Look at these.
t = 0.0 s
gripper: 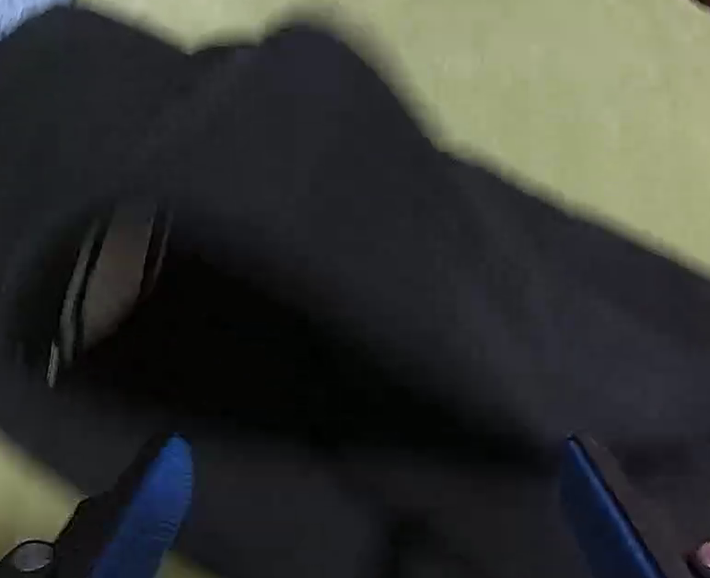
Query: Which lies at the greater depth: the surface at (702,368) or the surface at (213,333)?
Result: surface at (702,368)
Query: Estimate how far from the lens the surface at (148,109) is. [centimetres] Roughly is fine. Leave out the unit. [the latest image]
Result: 26
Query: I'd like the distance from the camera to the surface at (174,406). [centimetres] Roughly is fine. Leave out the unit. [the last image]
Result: 19
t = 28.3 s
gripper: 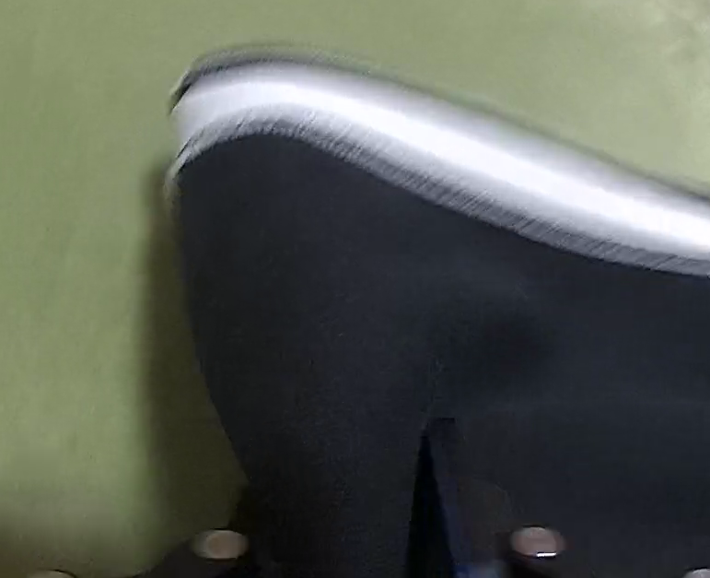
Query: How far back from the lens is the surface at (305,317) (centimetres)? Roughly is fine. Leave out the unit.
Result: 14
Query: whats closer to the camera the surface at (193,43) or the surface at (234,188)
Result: surface at (234,188)
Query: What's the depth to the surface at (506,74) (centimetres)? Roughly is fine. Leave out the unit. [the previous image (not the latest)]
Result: 39
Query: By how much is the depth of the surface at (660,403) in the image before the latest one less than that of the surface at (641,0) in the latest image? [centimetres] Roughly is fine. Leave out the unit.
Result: 36
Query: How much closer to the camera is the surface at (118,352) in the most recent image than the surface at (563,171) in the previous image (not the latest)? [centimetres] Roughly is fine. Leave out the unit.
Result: 14
